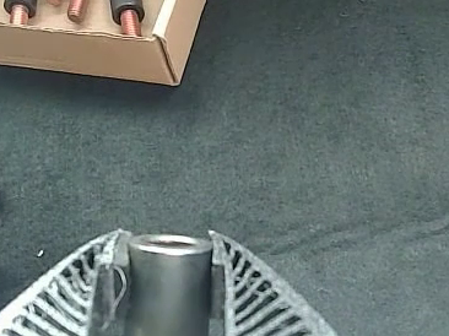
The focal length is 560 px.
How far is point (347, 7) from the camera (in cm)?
30.1
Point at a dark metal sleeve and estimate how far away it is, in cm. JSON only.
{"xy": [168, 318], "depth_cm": 12.2}
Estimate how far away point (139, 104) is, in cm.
30.4
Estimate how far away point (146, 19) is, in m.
0.318
